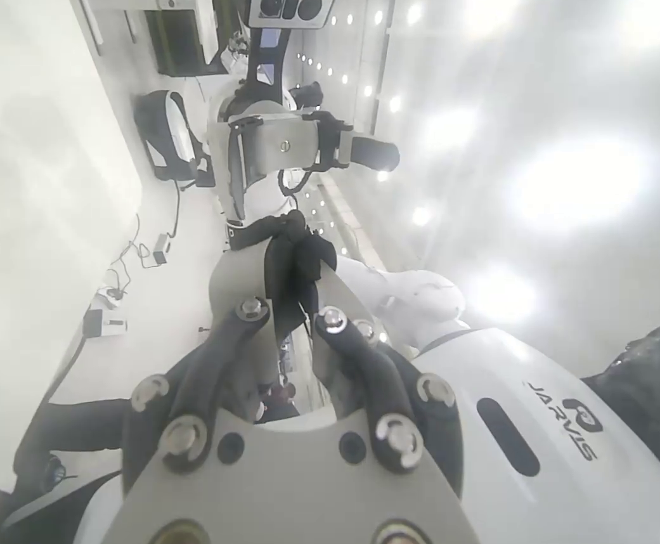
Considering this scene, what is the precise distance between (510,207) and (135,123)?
3.995 m

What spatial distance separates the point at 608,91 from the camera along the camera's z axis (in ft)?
8.830

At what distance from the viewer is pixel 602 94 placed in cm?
272.9

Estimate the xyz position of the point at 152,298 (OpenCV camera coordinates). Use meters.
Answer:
(-1.335, 0.187, 1.989)

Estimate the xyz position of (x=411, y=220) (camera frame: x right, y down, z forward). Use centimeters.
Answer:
(138.8, -94.9, 509.5)

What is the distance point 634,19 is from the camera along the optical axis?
97.20 inches

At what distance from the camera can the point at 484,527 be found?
11.46 inches

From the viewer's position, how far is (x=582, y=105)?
285.7 centimetres

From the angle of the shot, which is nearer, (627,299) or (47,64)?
(47,64)

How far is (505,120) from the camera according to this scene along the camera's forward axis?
11.420 ft

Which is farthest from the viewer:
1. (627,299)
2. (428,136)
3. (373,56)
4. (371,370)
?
(373,56)

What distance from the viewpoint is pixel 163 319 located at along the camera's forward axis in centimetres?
215.6

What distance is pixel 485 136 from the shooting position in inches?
145.98

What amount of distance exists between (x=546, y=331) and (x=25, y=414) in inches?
166.35

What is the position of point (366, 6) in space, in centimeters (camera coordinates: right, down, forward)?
(70.8, -533.2, 528.8)

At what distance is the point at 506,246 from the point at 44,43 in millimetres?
4252

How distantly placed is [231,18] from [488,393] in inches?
128.39

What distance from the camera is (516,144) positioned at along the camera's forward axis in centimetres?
342.5

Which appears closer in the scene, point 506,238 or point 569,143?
point 569,143

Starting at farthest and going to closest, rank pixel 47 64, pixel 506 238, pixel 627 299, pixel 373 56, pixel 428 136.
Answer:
1. pixel 373 56
2. pixel 428 136
3. pixel 506 238
4. pixel 627 299
5. pixel 47 64

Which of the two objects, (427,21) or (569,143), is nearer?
(569,143)

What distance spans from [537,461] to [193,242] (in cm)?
322.8

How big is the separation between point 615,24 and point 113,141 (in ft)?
13.275
